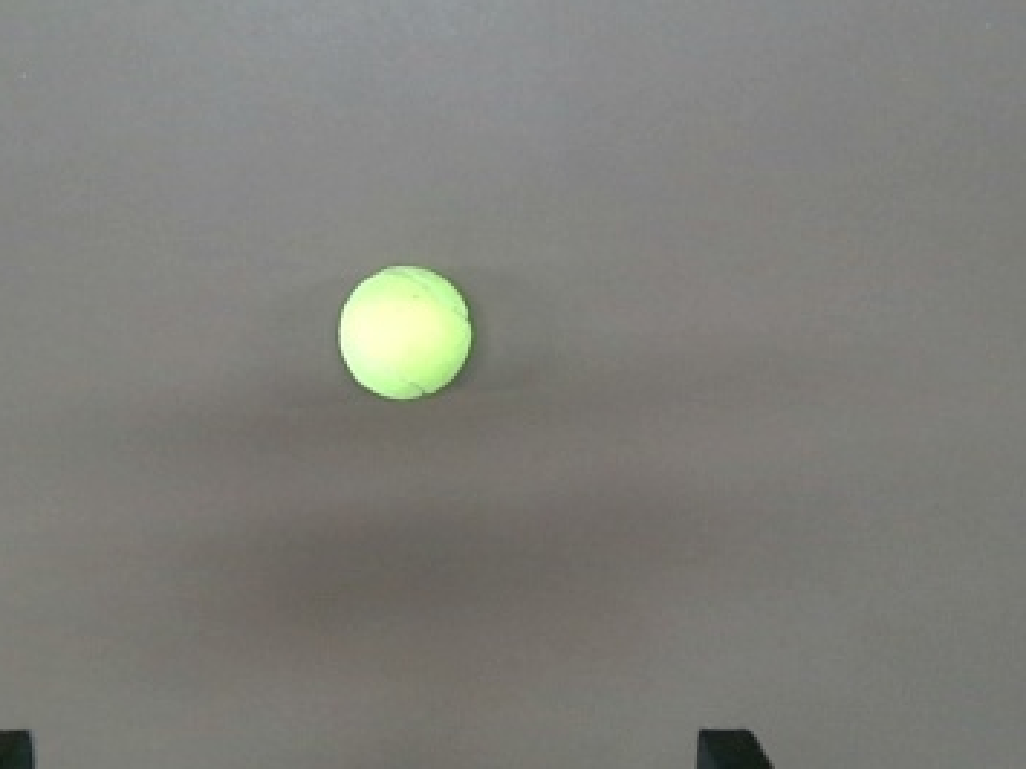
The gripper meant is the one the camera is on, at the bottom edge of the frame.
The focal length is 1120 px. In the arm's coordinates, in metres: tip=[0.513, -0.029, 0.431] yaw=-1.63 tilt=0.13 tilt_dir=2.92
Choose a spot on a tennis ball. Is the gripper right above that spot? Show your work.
Tennis ball: pixel (408, 313)
Going straight down, the gripper lands at: (435, 279)
Offset right in the picture ≈ -0.012 m
Offset up in the picture ≈ -0.013 m
Picture right, in the arm's axes = (cos(yaw), sin(yaw)) = (cos(-1.63), sin(-1.63)) = (-0.059, -0.998)
Picture up, in the arm's axes = (-sin(yaw), cos(yaw)) = (0.998, -0.059)
Move = offset right × picture right + offset up × picture up = -0.012 × (-0.059, -0.998) + (-0.013) × (0.998, -0.059) = (-0.012, 0.013) m
New position = tip + move = (0.513, -0.029) + (-0.012, 0.013) = (0.501, -0.016) m
Length of the move = √((-0.012)² + 0.013²) = 0.018 m
Lined up (within 0.02 m)? 0.018 < 0.02, so yes
